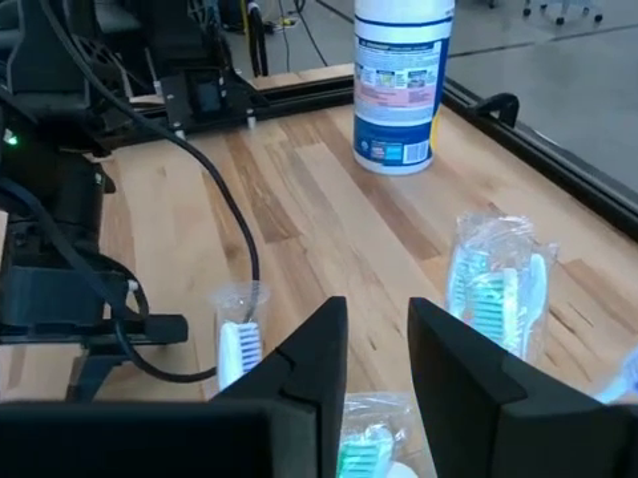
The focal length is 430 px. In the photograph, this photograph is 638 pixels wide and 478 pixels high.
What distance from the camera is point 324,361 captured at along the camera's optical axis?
0.233 ft

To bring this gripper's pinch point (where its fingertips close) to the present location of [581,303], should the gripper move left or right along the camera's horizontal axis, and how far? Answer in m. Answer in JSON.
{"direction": "right", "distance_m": 0.224}

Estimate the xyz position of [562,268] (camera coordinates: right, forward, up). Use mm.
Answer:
(240, 414, -29)

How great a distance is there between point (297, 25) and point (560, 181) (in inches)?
147.16

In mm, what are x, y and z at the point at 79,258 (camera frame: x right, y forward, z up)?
(-148, 271, -12)

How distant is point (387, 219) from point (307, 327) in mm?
407

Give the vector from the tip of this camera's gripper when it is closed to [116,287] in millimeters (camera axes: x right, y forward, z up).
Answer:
(-140, 164, -11)

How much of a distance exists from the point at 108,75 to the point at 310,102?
1.343 ft

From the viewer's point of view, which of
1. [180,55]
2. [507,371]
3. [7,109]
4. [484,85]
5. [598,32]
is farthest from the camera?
[598,32]

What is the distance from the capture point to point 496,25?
4021 mm

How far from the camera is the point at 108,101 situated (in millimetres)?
322

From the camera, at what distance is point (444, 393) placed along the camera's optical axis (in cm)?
7.7

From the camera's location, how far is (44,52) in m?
0.313

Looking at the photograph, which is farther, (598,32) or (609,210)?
(598,32)

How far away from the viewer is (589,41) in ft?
11.845

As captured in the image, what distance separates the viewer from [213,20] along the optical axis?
0.569 metres

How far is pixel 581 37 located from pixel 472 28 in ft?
3.094

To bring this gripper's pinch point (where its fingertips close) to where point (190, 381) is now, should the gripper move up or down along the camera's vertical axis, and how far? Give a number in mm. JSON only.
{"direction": "down", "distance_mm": 89}

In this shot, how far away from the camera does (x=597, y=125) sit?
98.58 inches

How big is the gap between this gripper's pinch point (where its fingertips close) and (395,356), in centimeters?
25.6

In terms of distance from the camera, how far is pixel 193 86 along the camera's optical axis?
2.084 ft

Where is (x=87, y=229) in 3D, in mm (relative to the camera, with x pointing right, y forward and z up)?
(-162, 308, 7)

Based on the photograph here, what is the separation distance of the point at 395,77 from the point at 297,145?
7.76 inches

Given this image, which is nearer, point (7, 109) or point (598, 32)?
point (7, 109)

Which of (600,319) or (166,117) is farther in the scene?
(166,117)

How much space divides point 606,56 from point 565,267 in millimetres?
3890

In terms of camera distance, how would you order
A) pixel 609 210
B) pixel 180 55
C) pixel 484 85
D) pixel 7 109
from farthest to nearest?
pixel 484 85 > pixel 180 55 > pixel 609 210 > pixel 7 109
